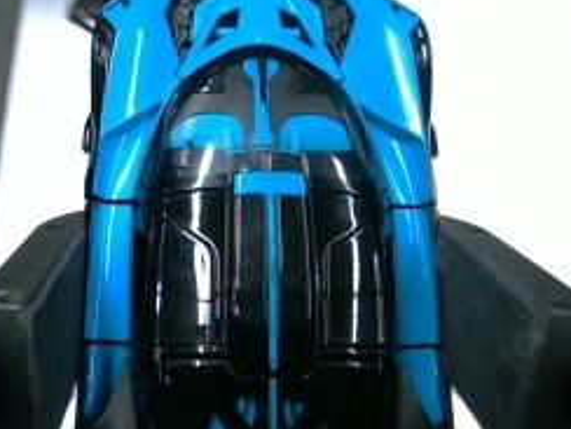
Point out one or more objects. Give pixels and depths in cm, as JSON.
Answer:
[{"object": "car", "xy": [260, 193], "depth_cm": 8.1}]

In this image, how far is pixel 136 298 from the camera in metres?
0.079

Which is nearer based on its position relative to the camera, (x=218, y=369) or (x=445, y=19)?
(x=218, y=369)

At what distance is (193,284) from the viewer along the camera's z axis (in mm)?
78

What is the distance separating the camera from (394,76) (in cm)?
9.2

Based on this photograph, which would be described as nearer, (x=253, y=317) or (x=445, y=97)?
(x=253, y=317)

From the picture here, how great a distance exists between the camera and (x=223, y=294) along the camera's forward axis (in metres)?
0.077

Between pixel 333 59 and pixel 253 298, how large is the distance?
0.145 ft

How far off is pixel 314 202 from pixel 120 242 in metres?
0.032

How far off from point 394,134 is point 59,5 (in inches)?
15.46

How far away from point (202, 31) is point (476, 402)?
75 millimetres

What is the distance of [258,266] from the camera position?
7.8 centimetres

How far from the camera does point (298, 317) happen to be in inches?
3.06

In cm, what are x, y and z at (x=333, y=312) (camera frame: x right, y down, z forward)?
(0.7, 1.5, 8.0)

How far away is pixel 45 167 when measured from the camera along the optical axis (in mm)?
337

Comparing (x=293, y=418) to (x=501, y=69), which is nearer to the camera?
(x=293, y=418)

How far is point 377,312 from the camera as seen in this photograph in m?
0.082

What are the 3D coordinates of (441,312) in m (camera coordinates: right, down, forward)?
(0.025, 0.016, 0.088)
